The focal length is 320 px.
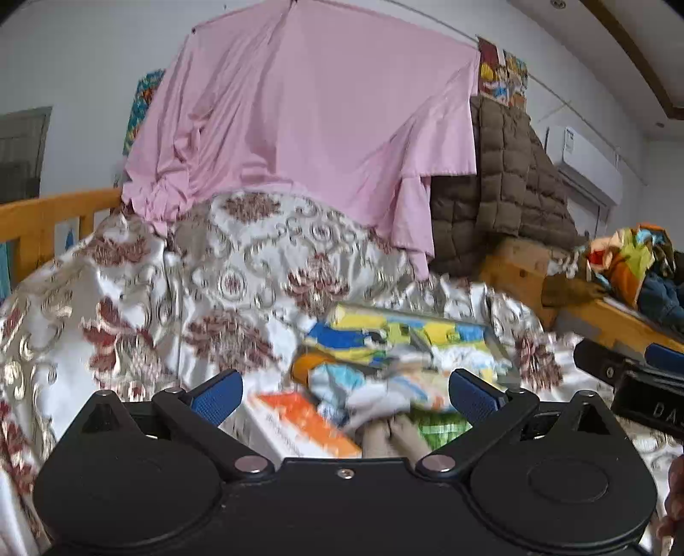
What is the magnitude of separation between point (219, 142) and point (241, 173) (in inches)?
5.83

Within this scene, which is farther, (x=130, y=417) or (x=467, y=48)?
(x=467, y=48)

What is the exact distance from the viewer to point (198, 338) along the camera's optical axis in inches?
18.23

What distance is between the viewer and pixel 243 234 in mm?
718

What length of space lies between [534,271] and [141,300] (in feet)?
2.86

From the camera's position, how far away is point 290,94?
1027 millimetres

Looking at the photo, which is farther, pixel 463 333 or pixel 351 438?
pixel 463 333

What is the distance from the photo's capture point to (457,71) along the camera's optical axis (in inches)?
45.29

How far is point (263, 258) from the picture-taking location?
0.70m

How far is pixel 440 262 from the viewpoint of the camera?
989 millimetres

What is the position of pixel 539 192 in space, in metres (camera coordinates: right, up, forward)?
(0.677, 0.360, 0.931)

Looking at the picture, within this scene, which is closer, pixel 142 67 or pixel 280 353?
pixel 280 353

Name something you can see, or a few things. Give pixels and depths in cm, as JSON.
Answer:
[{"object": "orange-and-white packet", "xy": [299, 424], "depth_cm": 30.2}, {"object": "crumpled pale blue cloth", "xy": [333, 382], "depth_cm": 38.6}, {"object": "cartoon cloth", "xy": [385, 332], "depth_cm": 66.1}]

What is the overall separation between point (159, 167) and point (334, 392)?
1.06m

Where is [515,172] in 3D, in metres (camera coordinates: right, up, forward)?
(0.507, 0.367, 0.813)

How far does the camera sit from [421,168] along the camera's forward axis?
37.53 inches

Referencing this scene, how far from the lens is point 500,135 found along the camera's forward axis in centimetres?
84.5

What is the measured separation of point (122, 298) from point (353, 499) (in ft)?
1.39
